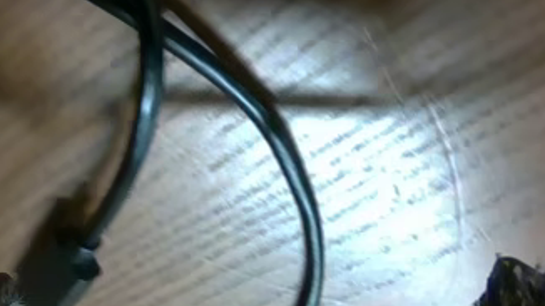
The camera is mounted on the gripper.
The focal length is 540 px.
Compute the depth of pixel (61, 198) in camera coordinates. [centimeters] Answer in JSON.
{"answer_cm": 12.8}
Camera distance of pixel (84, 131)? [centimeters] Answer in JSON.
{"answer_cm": 12.0}
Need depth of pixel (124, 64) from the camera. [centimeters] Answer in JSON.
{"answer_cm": 11.2}
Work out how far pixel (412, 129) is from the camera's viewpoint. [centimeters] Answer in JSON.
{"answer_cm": 12.5}
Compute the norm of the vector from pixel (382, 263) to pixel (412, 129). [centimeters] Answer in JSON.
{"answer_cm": 4.0}
